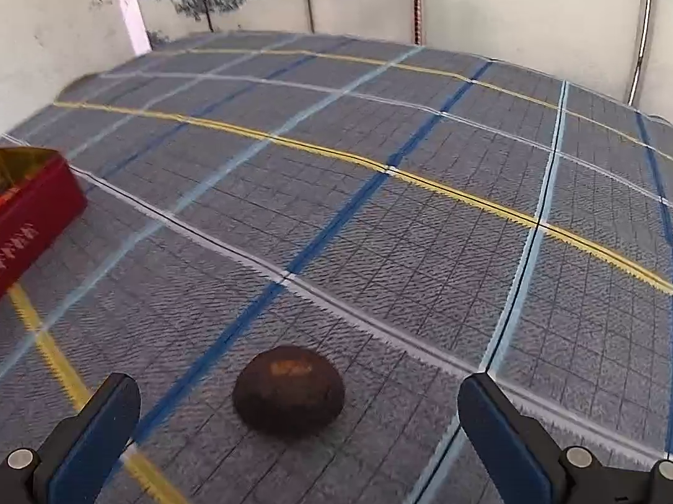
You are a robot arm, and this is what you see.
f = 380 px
1. For my lab report, what is the width of the dark brown fruit @ (289, 392), in centimetres?
3.8
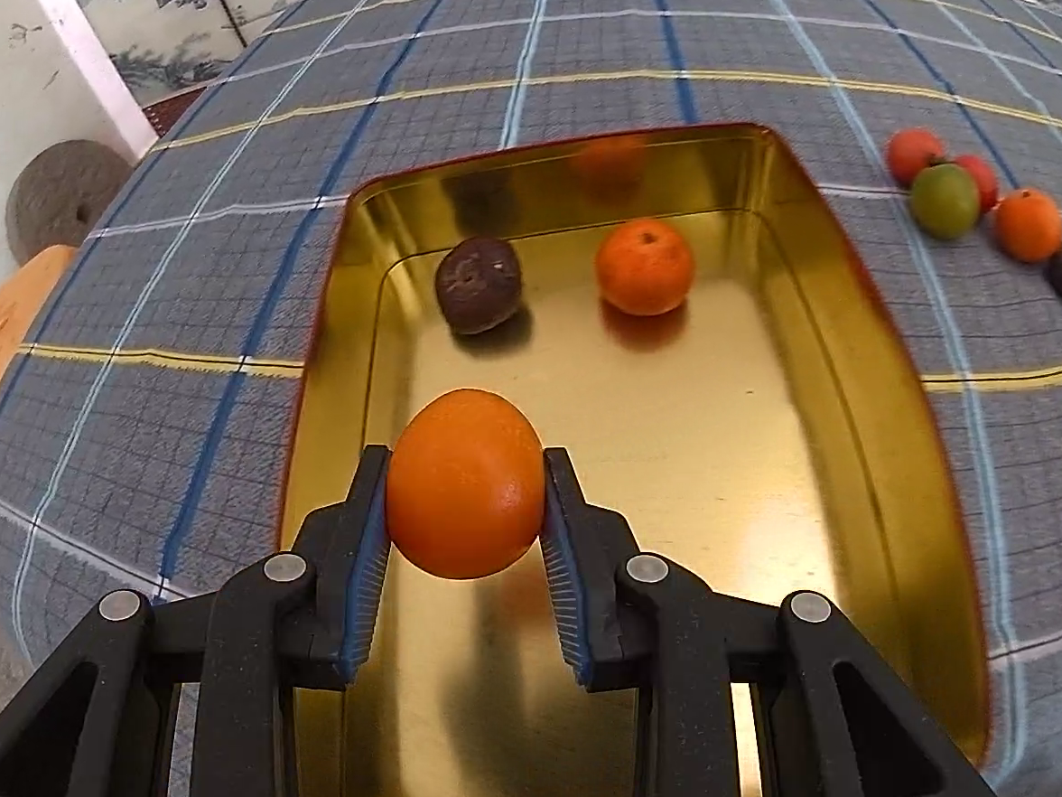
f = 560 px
2. For my lab report, what is the width of the orange @ (465, 494), in centimetres?
3.0
